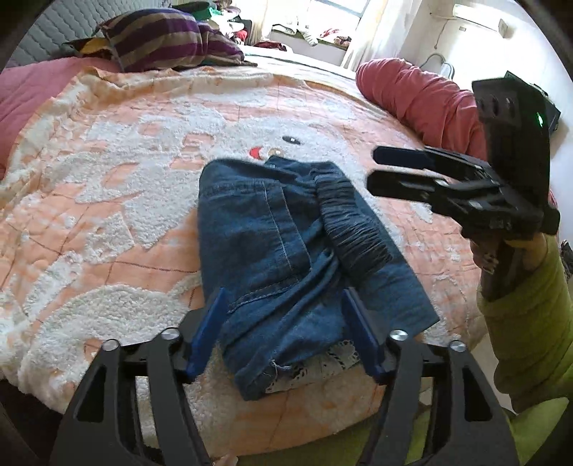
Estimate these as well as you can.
Measure how far pixel (322, 361) and pixel (341, 158) are from each other. (Unit: mm) Reply in plain English.
Going straight from pixel (322, 361) to pixel (341, 158) covers 318 millimeters.
Estimate the distance from the camera to pixel (341, 158). (Unit: mm) Reply in plain English.
In this image, the depth of pixel (341, 158) is roughly 348 millimeters.
Is it pixel (322, 361) or pixel (123, 201) that's farther from the camera? Reply in plain English.
Checking pixel (322, 361) against pixel (123, 201), the farther from the camera turns out to be pixel (123, 201).
distance camera pixel (254, 146)
(Unit: mm) Reply in plain English.
The range from the camera to pixel (254, 146) is 305 millimeters.
Is pixel (152, 322) in front of pixel (436, 110), as seen from the camera? (Y/N)
Y
Estimate the distance that separates pixel (152, 322) and pixel (114, 190). (Unit: mm) Reply in plain English.
A straight line from pixel (152, 322) to pixel (114, 190) would be 168 millimeters long.
